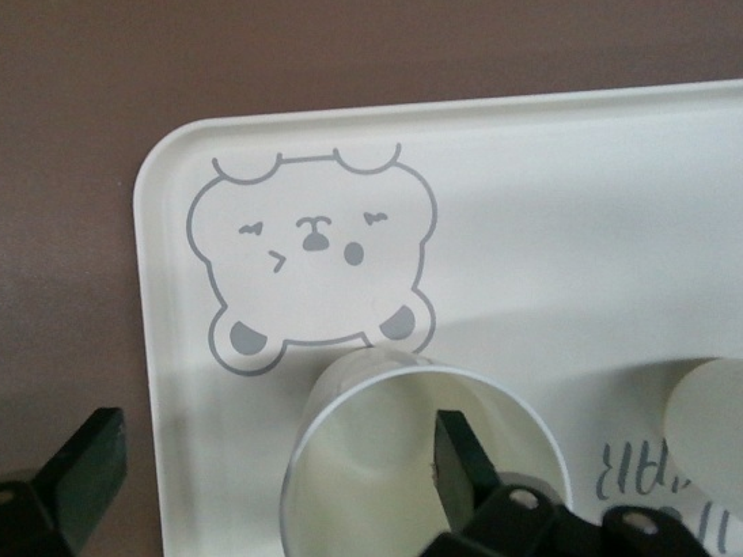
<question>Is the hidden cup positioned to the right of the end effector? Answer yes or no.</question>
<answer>Yes</answer>
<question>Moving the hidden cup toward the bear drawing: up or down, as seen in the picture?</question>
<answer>up</answer>
